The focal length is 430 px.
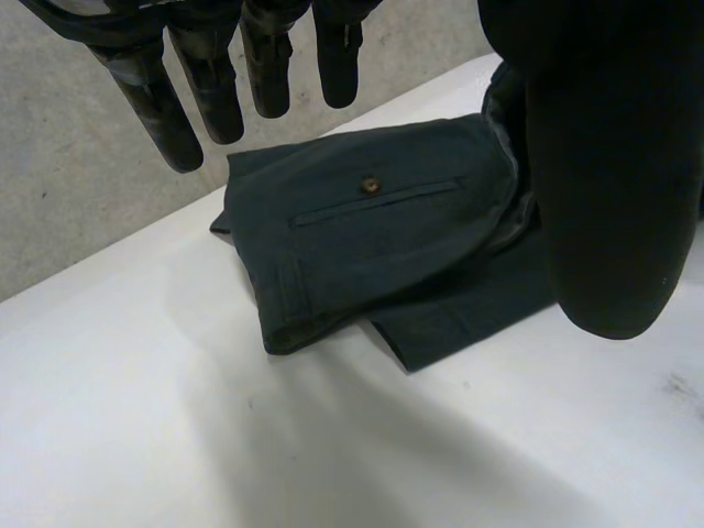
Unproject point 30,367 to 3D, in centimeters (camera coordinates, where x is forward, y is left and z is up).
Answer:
(41.8, 31.6, -9.8)

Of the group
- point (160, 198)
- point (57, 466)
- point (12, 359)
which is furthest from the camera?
point (160, 198)

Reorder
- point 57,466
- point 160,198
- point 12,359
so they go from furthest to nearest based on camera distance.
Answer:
point 160,198 > point 12,359 > point 57,466

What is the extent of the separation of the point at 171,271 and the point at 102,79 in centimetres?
29.9

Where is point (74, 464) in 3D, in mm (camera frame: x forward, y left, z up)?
(311, 202, -143)

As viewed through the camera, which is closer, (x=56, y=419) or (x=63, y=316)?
(x=56, y=419)

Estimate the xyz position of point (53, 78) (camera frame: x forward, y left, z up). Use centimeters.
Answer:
(55.4, 38.8, 24.5)

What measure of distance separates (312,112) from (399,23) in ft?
0.84

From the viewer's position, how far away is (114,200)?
2.055 ft

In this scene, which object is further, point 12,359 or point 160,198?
point 160,198

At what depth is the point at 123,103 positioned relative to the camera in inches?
23.78

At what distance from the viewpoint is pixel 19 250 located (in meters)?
0.58

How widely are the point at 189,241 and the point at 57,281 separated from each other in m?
0.19

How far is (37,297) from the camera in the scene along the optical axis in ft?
1.82

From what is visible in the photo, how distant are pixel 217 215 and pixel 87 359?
26.4 cm

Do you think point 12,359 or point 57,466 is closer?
point 57,466

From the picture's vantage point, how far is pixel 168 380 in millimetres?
363

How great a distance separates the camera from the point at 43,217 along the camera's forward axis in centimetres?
58.4

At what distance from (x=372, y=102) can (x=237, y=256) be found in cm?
47.8

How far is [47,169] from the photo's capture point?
57.4 cm

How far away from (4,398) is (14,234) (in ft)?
0.92

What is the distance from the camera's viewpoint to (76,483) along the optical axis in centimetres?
29.8

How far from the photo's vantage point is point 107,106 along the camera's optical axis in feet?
1.95
